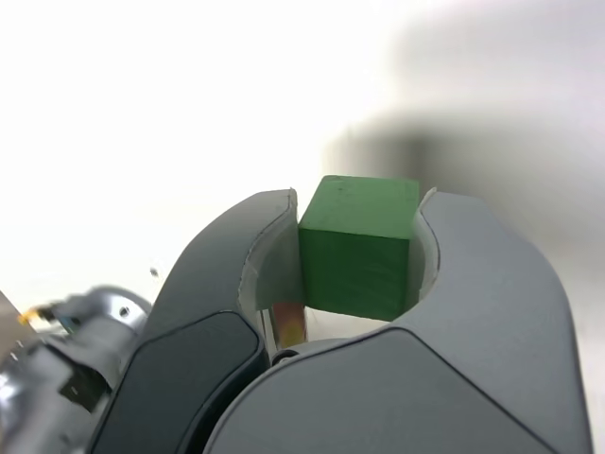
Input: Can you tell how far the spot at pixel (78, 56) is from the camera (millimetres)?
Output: 262 millimetres
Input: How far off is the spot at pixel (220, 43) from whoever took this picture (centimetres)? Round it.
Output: 24 centimetres
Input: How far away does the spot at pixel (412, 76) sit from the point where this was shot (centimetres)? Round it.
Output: 22 centimetres
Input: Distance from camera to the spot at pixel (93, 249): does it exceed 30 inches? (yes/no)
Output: no
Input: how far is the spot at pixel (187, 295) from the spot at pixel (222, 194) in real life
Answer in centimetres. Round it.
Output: 23 centimetres
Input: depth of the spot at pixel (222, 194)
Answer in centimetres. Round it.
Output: 30 centimetres
